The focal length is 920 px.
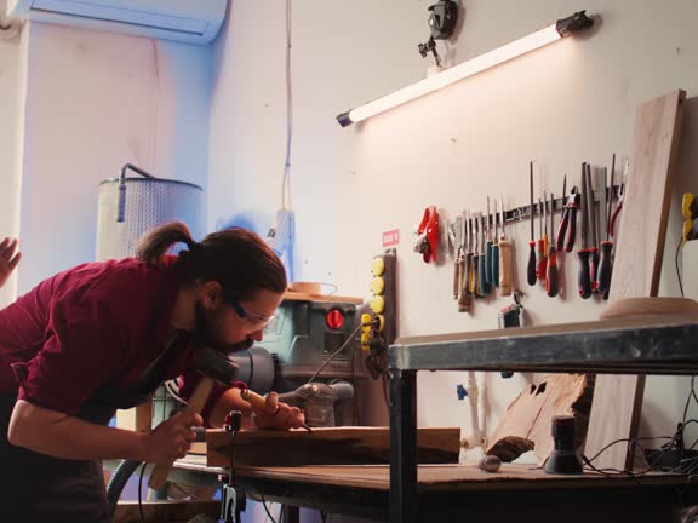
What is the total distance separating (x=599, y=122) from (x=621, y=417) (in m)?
0.76

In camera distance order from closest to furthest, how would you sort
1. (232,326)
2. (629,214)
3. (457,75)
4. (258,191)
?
(232,326) → (629,214) → (457,75) → (258,191)

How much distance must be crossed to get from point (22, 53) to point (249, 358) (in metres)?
2.33

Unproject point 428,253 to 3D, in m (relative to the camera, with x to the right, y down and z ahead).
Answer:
(0.25, -0.02, 2.91)

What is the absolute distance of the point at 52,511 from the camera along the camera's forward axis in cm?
165

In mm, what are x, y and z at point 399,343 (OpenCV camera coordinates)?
(65, 105, 1193)

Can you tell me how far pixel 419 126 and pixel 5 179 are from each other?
7.63 feet

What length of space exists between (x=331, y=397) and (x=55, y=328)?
1390mm

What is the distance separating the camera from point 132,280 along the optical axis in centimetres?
158

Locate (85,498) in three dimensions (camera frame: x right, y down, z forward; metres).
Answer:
(-0.49, 0.44, 1.70)

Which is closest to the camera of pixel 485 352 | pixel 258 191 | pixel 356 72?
pixel 485 352

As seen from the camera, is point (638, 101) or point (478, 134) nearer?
point (638, 101)

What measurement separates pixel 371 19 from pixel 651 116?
1.43 metres

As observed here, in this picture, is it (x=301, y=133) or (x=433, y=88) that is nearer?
(x=433, y=88)

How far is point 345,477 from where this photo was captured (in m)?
1.44

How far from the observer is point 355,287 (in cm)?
335

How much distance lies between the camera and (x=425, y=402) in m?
2.94

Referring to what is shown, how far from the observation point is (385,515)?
1.34m

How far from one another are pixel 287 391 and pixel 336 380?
170 mm

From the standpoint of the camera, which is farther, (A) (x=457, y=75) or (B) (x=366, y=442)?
(A) (x=457, y=75)

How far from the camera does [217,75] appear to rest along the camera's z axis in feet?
15.4

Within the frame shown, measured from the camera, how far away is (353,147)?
11.2 ft

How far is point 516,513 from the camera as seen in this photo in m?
1.39
